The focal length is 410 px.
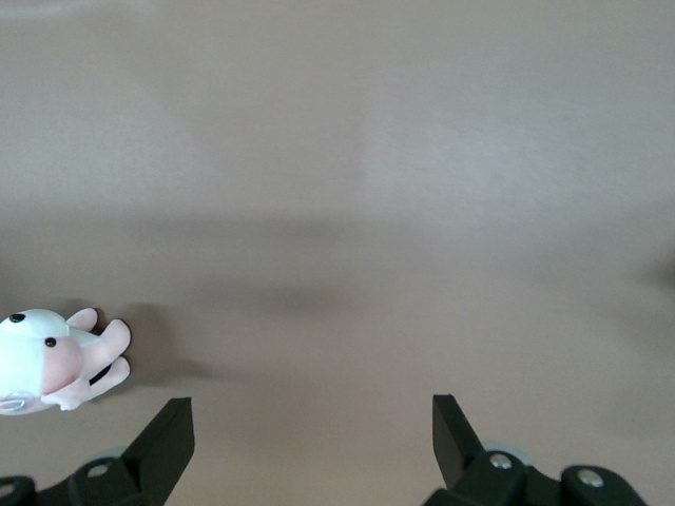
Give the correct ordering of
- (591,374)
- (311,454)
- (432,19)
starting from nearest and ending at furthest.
(432,19), (591,374), (311,454)

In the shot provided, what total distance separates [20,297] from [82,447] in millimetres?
242

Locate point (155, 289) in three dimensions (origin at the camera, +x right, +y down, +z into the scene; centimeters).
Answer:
(-25.2, 4.7, 55.5)

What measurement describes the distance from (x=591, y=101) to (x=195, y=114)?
468mm

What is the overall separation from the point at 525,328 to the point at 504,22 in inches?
14.04

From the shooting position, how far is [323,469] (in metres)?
0.562

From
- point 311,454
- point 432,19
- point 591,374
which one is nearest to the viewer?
point 432,19

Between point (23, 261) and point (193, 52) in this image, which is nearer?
point (193, 52)

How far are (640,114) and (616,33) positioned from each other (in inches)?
3.62

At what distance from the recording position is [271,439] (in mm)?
566

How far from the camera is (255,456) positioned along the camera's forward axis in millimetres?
573

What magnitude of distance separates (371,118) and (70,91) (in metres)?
0.397

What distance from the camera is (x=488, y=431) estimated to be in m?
0.524

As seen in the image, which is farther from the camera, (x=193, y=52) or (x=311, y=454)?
(x=311, y=454)

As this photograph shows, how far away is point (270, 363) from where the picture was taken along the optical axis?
0.549 m

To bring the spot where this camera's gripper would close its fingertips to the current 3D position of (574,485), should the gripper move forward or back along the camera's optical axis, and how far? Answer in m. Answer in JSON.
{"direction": "back", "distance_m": 0.071}

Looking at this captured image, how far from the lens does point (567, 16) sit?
445 mm

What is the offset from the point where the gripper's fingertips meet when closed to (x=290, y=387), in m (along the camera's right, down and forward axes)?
(-0.056, 0.120, 0.387)

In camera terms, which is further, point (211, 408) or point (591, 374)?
point (211, 408)

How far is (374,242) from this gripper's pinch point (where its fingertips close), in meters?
0.356

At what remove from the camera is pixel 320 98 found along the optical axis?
0.491m

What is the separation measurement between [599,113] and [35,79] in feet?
2.302

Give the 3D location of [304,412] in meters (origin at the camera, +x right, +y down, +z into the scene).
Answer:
(-0.049, 0.215, 0.554)

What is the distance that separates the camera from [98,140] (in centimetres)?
53.4

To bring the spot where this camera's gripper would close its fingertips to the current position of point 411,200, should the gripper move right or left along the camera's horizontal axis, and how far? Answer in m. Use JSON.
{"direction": "right", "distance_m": 0.098}

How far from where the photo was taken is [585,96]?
0.453 meters

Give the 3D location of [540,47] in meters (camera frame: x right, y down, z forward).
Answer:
(0.224, -0.232, 0.452)
